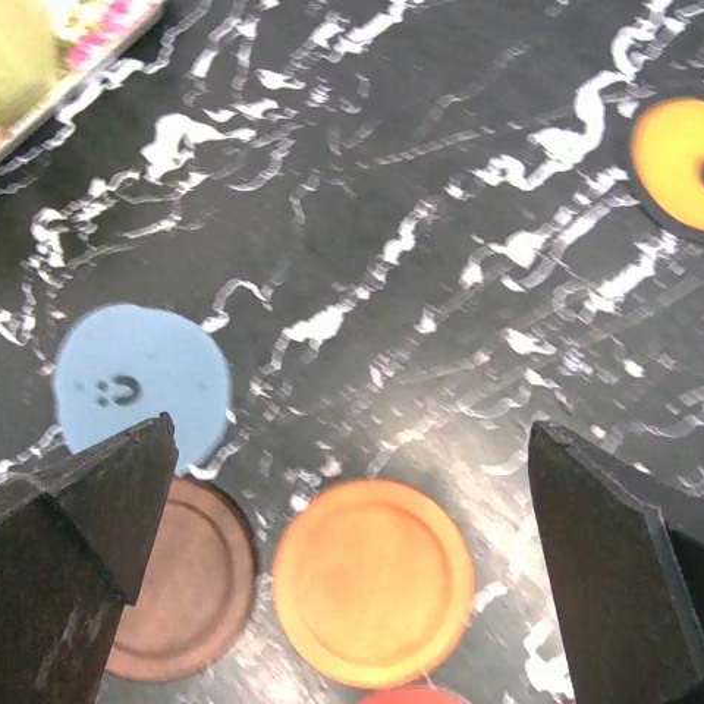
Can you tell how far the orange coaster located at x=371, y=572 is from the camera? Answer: 286 mm
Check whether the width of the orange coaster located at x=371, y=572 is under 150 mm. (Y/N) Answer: Y
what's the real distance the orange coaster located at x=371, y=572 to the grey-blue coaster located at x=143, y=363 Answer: 148 mm
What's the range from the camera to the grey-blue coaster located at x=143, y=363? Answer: 309 mm
